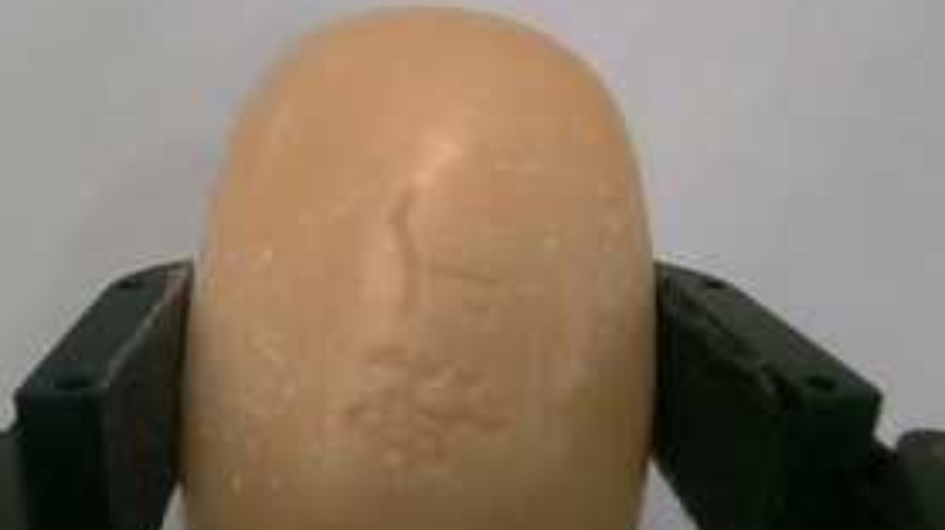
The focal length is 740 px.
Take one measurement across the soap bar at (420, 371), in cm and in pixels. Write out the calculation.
True span ≈ 5.7 cm
Endpoints: (189, 357), (650, 386)
Apparent span = sqrt((650 - 189)^2 + (386 - 357)^2) = 462 px
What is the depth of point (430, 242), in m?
0.08
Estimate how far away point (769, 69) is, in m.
0.15
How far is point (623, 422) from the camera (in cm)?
8.8
